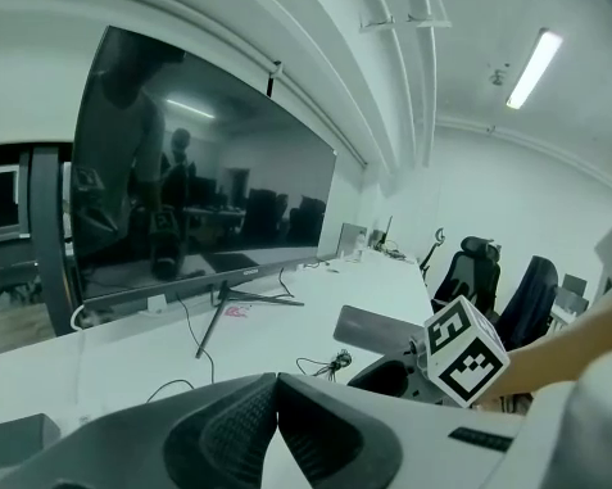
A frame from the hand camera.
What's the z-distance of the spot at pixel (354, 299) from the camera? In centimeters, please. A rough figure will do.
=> about 66 cm
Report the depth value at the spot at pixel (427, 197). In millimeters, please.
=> about 2878 mm
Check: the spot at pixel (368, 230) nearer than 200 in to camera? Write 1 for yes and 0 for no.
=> 1
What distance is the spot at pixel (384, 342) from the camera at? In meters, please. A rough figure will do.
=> about 0.42 m
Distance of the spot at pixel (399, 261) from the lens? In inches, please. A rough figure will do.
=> about 79 in
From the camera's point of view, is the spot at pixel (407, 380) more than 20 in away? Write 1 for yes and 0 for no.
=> 0
